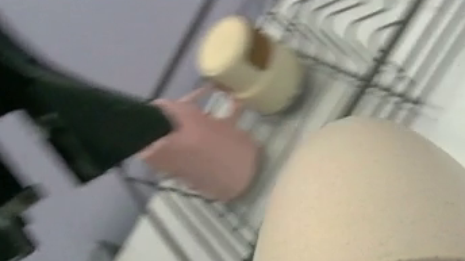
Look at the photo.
Q: If the photo is cropped starting at the upper edge, would the cream cup be removed before the pale pink mug?
A: Yes.
Q: Were the photo printed and hung upside down on a wall, which of the pale pink mug or the cream cup would be seen nearer the floor?
A: The cream cup.
